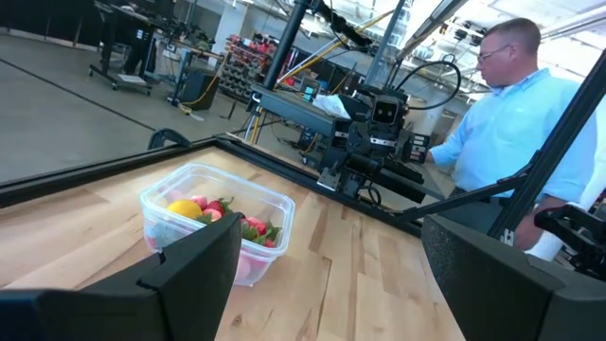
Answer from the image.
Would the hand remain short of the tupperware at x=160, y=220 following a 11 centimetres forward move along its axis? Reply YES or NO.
YES.
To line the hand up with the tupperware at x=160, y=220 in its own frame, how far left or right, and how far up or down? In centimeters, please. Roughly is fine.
Left by 16 centimetres, then down by 10 centimetres.
